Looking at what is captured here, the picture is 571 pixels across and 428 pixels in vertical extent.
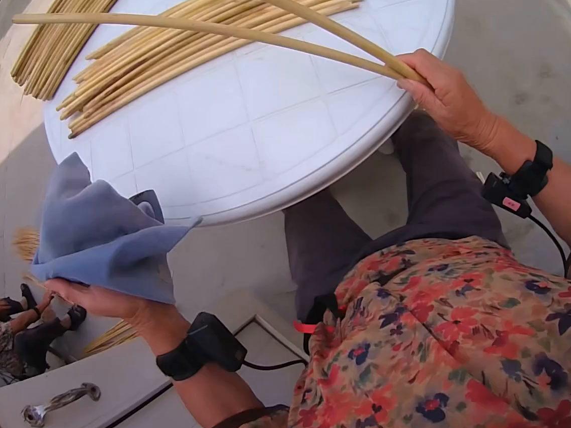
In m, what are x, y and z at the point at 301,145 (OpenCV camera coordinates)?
(0.020, -0.082, 0.369)

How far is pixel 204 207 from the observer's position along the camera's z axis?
399mm

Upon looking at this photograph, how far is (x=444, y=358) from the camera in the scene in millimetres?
179

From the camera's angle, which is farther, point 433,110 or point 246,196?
point 246,196

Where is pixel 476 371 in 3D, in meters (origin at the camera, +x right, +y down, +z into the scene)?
(0.126, 0.108, 0.158)

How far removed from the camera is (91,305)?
24.9 centimetres

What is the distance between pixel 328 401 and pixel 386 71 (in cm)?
31.6

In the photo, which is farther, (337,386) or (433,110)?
(433,110)

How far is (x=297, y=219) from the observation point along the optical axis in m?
0.60

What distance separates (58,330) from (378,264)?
179.7cm

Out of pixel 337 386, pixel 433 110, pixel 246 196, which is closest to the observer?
pixel 337 386

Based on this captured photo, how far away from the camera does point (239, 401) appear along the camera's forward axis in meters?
0.32

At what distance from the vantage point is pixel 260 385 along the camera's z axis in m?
0.90

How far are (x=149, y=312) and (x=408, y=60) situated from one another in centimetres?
37.0

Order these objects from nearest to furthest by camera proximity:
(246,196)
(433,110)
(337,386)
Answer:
(337,386) → (433,110) → (246,196)

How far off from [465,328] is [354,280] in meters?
0.25

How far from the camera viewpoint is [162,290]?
0.986ft

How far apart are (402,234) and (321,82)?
0.909 feet

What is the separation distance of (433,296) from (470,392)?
4.68 inches

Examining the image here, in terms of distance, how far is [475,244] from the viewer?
0.33 m

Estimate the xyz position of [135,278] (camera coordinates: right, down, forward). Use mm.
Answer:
(-151, 68, 284)

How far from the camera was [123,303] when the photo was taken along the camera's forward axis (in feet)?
0.87
